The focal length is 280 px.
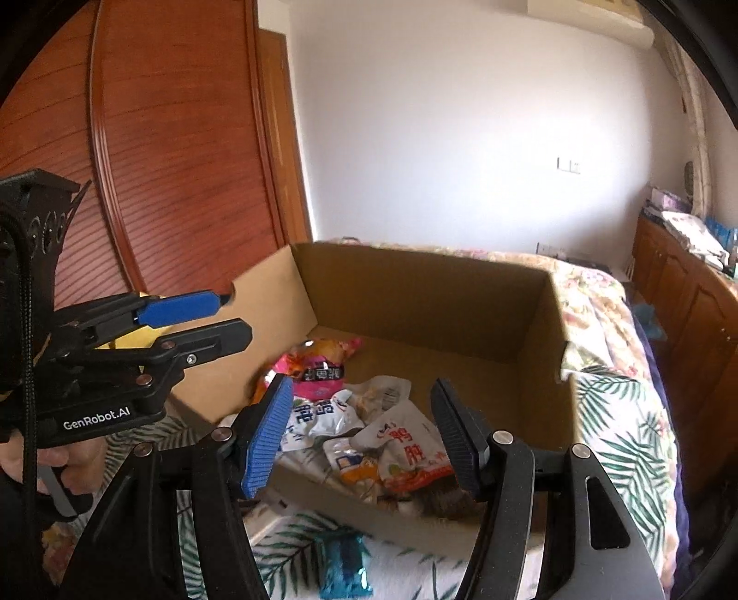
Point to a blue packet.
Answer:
[343, 570]

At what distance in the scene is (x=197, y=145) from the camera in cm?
73.7

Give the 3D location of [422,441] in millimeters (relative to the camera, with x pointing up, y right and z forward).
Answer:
(-106, 48, 203)

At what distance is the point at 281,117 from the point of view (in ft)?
5.502

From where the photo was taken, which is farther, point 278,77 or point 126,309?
point 278,77

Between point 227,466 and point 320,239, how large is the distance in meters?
2.422

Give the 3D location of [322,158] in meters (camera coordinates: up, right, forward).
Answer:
(1.133, -0.304, 1.955)

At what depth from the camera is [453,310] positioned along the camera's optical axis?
0.291m

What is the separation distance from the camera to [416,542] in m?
0.118

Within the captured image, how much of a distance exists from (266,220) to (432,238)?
1243 millimetres

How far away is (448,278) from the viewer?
27.6 cm

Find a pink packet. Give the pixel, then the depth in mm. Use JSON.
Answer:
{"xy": [324, 373], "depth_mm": 279}

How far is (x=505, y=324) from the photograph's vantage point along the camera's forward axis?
10.61 inches

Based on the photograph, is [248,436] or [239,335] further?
[239,335]

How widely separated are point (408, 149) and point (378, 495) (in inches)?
75.89

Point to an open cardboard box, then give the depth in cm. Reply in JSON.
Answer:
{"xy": [416, 296], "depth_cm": 30.3}

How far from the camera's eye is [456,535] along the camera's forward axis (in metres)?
0.083

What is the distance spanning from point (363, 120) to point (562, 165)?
135.2 cm

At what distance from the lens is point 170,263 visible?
0.759 m

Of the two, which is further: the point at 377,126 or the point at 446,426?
the point at 377,126

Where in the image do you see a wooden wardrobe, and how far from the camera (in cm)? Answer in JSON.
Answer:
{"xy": [138, 161], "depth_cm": 56.3}
